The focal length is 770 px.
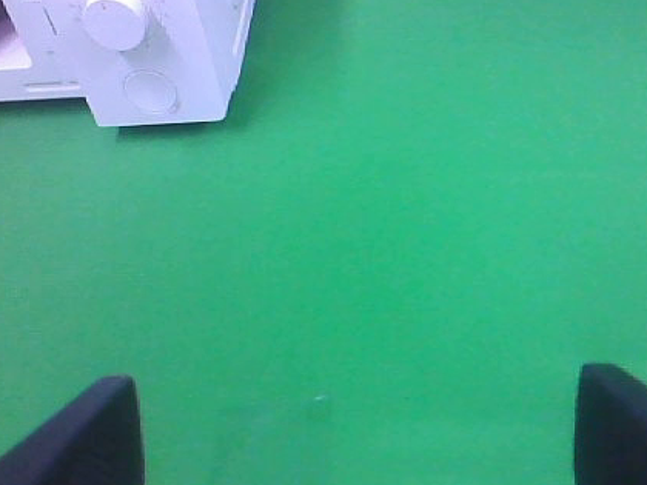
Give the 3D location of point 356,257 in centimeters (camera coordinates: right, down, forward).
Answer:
(2.0, 0.9, 46.3)

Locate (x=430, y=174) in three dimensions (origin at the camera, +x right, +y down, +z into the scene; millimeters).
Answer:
(70, -45, 502)

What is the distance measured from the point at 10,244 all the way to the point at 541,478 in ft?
1.15

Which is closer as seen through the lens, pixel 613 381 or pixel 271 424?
pixel 613 381

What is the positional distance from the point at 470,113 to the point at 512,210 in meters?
0.10

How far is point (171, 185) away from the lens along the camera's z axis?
520mm

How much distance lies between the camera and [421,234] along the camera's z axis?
0.47 metres

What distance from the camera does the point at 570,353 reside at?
0.41m

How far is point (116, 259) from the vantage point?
483mm

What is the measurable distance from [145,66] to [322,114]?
0.13 m

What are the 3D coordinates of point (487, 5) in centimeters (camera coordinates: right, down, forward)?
(13.3, -19.2, 61.7)

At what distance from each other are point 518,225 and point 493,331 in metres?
0.08

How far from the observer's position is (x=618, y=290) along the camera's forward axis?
429 mm

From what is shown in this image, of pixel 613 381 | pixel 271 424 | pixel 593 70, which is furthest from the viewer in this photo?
pixel 593 70

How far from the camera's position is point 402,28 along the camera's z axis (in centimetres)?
60.8

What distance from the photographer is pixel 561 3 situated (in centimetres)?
60.8

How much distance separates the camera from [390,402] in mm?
399

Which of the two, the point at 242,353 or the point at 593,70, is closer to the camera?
the point at 242,353

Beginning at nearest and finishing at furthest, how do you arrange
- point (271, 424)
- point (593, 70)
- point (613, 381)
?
point (613, 381), point (271, 424), point (593, 70)

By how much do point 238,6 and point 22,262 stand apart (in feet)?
0.77

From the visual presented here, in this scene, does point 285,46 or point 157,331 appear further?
point 285,46

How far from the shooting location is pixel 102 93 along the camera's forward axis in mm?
518

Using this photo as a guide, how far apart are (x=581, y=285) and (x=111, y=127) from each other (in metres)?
0.35
